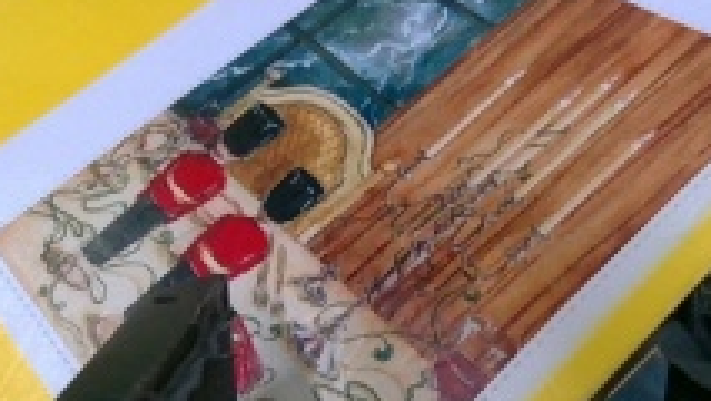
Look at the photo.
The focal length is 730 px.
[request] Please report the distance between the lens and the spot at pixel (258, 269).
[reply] Approximately 11.3 cm.
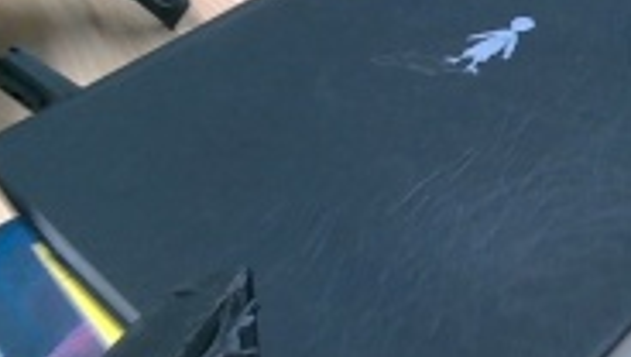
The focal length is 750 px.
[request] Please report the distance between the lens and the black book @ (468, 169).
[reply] Approximately 17.2 cm.
